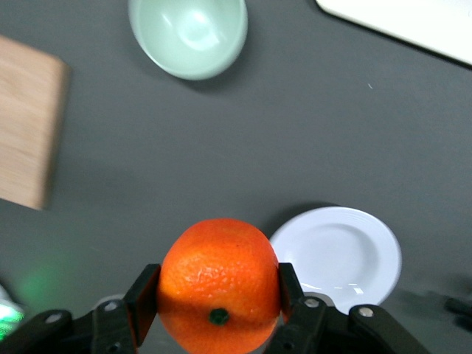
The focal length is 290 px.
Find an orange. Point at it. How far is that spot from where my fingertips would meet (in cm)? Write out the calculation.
Where the fingertips would meet: at (220, 288), depth ≈ 16.4 cm
Orange: at (220, 284), depth ≈ 12.6 cm
Ahead = object depth - fingertip depth = 12.6 - 16.4 = -3.8 cm
Right of the fingertips ≈ 0.2 cm
Down from the fingertips ≈ -1.6 cm
Distance = sqrt(ahead^2 + right^2 + down^2) = sqrt((-3.8)^2 + 0.2^2 + (-1.6)^2) = 4.1 cm
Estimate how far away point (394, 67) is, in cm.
39.9
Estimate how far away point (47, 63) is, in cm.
39.6
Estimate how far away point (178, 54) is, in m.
0.39
